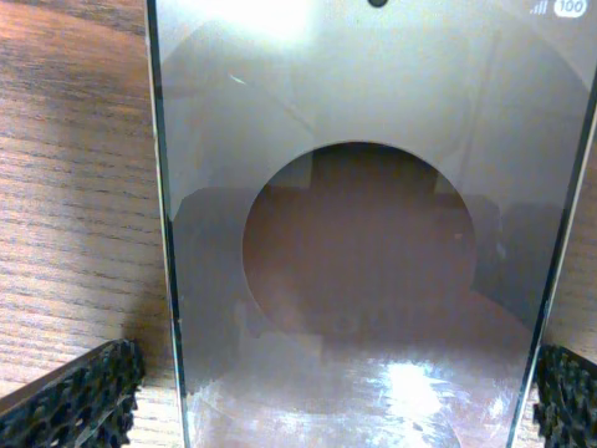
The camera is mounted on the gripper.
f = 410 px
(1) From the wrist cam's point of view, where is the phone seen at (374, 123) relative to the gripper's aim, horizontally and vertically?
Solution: 0.6 cm right, then 5.6 cm up.
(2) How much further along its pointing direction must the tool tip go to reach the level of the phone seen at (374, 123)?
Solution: Approx. 0.5 cm.
